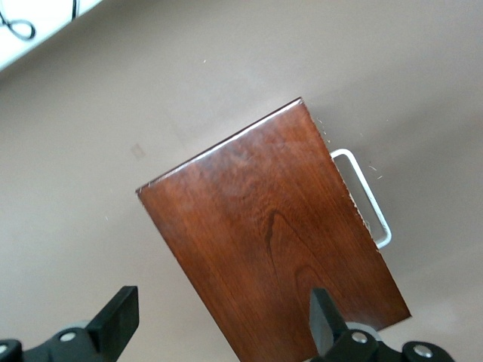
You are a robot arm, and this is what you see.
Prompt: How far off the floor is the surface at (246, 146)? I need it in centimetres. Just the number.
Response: 20.8

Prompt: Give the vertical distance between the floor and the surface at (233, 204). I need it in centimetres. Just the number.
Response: 20.9

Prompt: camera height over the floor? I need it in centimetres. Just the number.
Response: 59.0

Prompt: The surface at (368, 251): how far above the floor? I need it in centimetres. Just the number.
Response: 20.9

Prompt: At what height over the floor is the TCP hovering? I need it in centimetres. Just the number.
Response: 44.1

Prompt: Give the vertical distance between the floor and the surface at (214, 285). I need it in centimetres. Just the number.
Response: 20.9

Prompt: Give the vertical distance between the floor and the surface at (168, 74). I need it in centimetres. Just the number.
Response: 0.0

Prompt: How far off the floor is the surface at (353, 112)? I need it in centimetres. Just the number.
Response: 0.0

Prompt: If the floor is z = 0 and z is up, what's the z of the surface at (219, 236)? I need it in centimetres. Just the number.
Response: 20.9

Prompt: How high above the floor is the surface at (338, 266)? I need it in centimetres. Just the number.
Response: 20.9

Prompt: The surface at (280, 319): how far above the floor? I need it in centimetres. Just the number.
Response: 20.9

